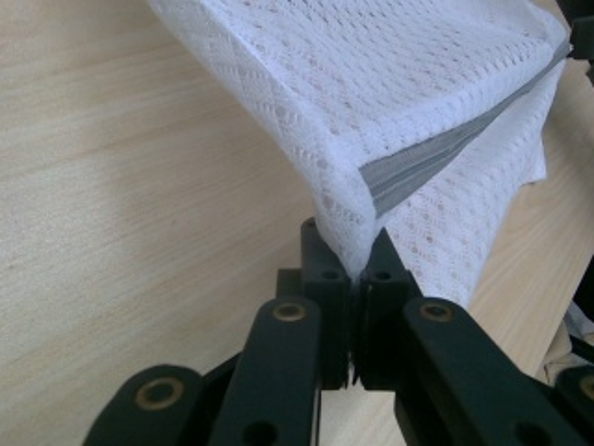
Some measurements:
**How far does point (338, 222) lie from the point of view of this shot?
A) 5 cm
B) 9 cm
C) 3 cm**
B

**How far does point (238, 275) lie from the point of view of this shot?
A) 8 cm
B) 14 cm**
B

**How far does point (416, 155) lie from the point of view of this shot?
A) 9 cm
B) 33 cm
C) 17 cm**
C

